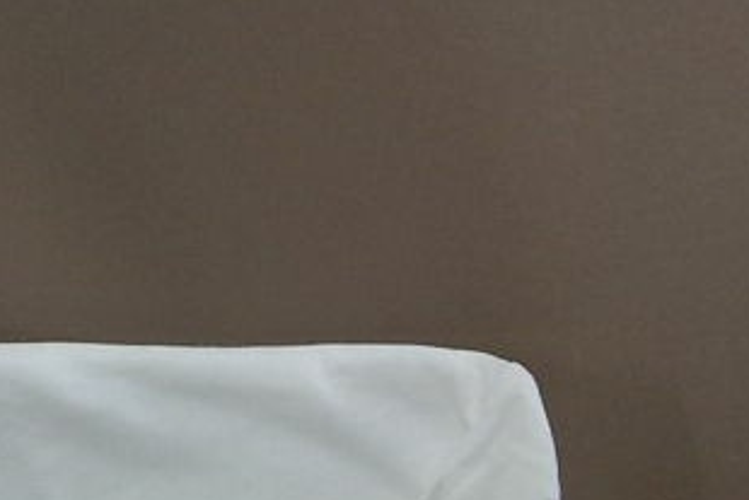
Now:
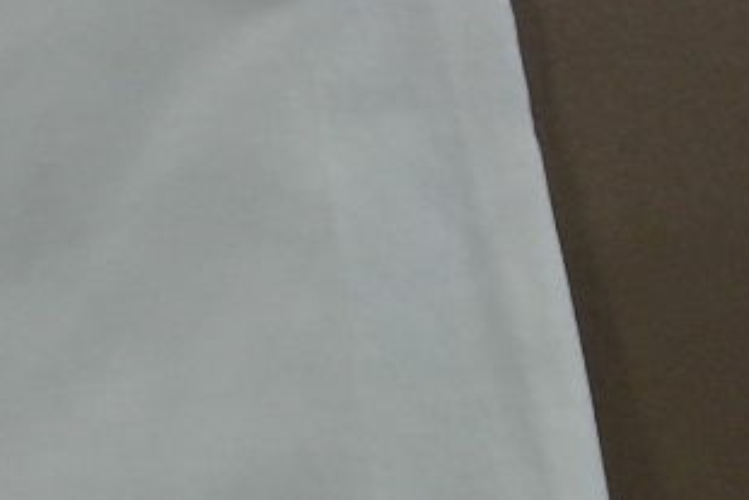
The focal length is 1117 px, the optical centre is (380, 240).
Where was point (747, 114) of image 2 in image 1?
out of view
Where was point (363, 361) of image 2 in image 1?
out of view
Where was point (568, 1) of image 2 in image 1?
out of view
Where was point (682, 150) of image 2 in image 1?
out of view
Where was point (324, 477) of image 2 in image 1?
out of view
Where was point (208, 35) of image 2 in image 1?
out of view
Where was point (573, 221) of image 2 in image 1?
out of view
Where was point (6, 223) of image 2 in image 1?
out of view
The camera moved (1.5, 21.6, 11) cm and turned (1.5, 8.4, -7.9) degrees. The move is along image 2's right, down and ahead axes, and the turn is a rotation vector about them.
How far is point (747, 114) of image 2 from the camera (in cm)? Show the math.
Same point in image 1: out of view, so can't triangulate
Depth by eye ≈ 17.3 cm
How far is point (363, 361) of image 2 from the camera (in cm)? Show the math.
Same point in image 1: out of view, so can't triangulate
Depth by eye ≈ 17.4 cm
